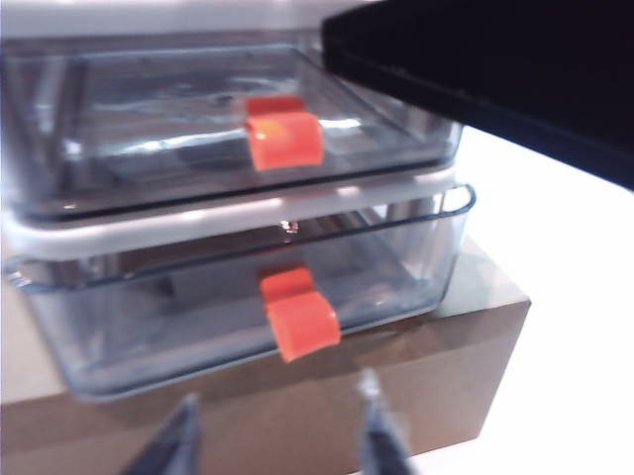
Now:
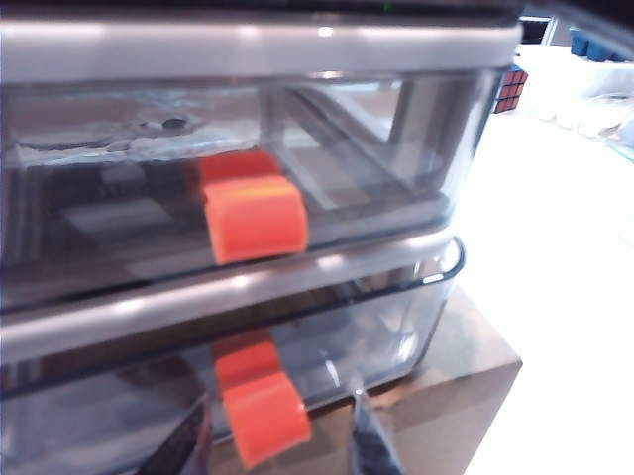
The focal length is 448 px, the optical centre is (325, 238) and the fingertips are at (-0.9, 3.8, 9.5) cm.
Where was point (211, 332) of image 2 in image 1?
[254, 247]
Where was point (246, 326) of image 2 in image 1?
[284, 243]
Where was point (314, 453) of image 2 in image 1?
[344, 372]
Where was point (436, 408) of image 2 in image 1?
[454, 339]
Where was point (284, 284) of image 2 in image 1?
[311, 204]
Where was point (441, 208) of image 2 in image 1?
[442, 149]
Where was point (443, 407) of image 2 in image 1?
[461, 339]
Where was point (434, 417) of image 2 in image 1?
[453, 348]
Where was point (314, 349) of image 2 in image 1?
[343, 278]
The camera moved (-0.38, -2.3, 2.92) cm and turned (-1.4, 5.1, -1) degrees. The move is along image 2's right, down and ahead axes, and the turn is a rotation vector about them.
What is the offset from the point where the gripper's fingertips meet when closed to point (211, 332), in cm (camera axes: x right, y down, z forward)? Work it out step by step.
Match in image 1: (254, 247)
Lens distortion: small
Corrected for the turn = (254, 247) rotated by (1.4, -5.1, 1) degrees = (212, 234)
Disparity in y = 234 − 332 = -98 px
Pixels from centre = 234 − 238 = -4 px
Depth = (focal length × move down − pixels from centre × move ahead) / disparity = (448 × (-2.3) − (-4) × 2.92) / (-98) = (-1030.4 − (-11.68)) / (-98) = -1018.72 / (-98) = 10.4 cm
Right of the camera = (x − centre x) × depth / focal length = (211 − 325) × 10.4 / 448 = -2.6 cm
Down from the camera = (y − centre y) × depth / focal length = (332 − 238) × 10.4 / 448 = 2.2 cm
Offset = (right, down, depth) − fingertips = (-2.6, 2.2, 10.4) − (-0.9, 3.8, 9.5) = (-1.7, -1.6, 0.9) cm
Between the fingers? no
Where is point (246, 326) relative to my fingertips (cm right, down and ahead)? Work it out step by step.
Match in image 1: (284, 243)
Lens distortion: small
Corrected for the turn = (284, 243) rotated by (1.4, -5.1, 1) degrees = (243, 231)
Disparity in y = 231 − 326 = -95 px
Pixels from centre = 231 − 238 = -7 px
Depth = (focal length × move down − pixels from centre × move ahead) / disparity = (448 × (-2.3) − (-7) × 2.92) / (-95) = (-1030.4 − (-20.44)) / (-95) = -1009.96 / (-95) = 10.6 cm
Right of the camera = (x − centre x) × depth / focal length = (246 − 325) × 10.6 / 448 = -1.9 cm
Down from the camera = (y − centre y) × depth / focal length = (326 − 238) × 10.6 / 448 = 2.1 cm
Offset = (right, down, depth) − fingertips = (-1.9, 2.1, 10.6) − (-0.9, 3.8, 9.5) = (-1.0, -1.7, 1.1) cm
Between the fingers? no
